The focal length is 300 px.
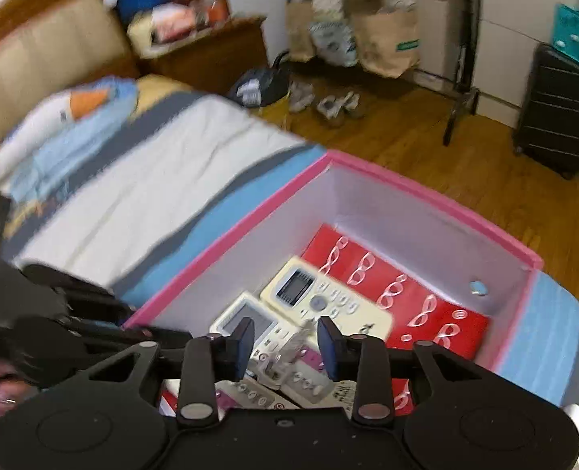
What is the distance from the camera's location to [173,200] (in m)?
0.421

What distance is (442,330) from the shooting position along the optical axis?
22.6 cm

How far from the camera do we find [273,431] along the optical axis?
49mm

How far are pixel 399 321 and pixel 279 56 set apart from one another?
1528 mm

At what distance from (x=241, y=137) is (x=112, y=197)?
0.817ft

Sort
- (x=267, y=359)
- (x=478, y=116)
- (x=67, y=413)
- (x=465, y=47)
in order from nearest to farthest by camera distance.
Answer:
1. (x=67, y=413)
2. (x=267, y=359)
3. (x=465, y=47)
4. (x=478, y=116)

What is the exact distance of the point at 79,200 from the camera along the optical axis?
47.2 centimetres

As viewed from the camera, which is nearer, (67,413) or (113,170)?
(67,413)

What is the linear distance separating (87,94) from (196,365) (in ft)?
2.558

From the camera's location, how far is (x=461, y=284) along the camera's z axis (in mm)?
244

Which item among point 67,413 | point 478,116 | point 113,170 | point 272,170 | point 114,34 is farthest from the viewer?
point 478,116

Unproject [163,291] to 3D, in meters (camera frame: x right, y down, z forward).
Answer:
(-0.097, 0.042, 0.212)

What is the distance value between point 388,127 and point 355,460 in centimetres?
125.6

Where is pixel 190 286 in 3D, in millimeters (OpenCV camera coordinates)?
(-79, 40, 228)

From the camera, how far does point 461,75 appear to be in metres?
1.087

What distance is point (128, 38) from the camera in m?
0.741

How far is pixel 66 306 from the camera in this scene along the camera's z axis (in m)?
0.150

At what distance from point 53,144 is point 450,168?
3.978ft

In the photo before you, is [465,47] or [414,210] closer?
[414,210]

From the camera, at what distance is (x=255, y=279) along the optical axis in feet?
0.920

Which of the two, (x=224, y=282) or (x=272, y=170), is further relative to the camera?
(x=272, y=170)

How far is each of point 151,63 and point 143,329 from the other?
0.911 metres

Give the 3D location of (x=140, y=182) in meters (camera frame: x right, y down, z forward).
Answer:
(-0.254, -0.094, 0.463)
